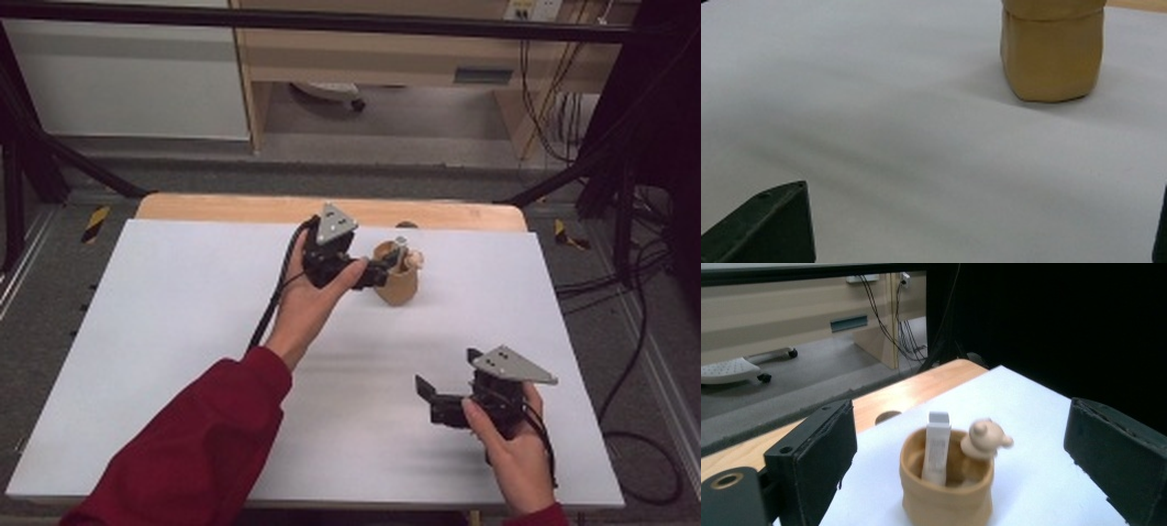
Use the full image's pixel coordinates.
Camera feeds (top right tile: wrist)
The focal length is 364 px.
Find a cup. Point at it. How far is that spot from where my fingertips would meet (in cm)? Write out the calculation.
Where the fingertips would meet: pixel (977, 190), depth ≈ 11.2 cm
Cup: pixel (1052, 47), depth ≈ 22.9 cm
Ahead = object depth - fingertip depth = 22.9 - 11.2 = 11.7 cm
Right of the fingertips ≈ 5.7 cm
Down from the fingertips ≈ -8.3 cm
Distance = √(ahead² + right² + down²) = √(11.7² + 5.7² + (-8.3)²) = 15.4 cm
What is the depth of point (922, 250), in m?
0.183
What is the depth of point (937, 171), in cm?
22.2
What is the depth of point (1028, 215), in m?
0.191
